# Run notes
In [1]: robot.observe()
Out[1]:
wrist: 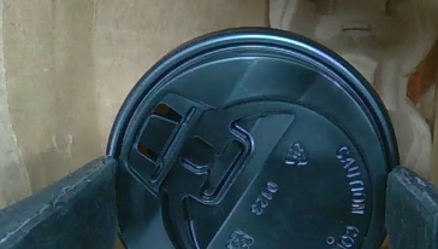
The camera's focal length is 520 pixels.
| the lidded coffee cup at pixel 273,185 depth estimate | 0.14 m |
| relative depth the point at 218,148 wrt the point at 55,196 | 0.03 m |
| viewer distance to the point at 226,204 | 0.14 m |
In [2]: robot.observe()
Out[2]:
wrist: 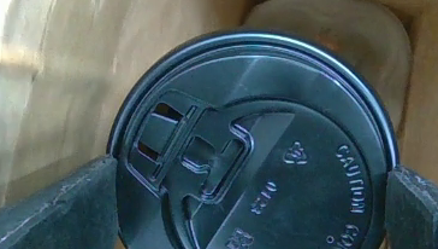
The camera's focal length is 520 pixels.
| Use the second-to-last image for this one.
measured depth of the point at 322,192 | 0.14 m |
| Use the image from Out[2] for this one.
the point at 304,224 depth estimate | 0.14 m |
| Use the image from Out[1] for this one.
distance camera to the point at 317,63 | 0.14 m |
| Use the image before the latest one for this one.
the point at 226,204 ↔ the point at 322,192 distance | 0.03 m |
